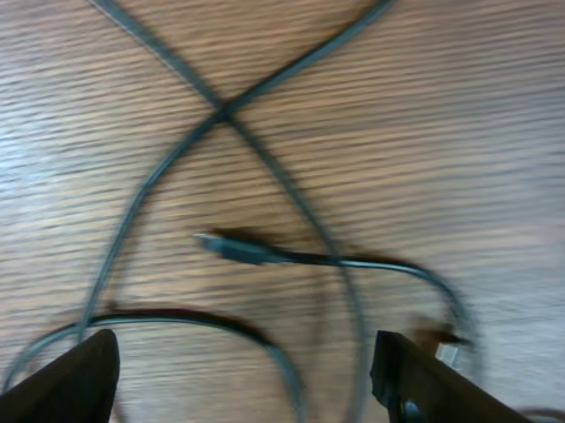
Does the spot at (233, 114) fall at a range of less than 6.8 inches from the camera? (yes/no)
Yes.
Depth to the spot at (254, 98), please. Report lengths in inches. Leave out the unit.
4.6
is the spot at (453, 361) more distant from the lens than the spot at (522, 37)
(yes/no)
Yes.
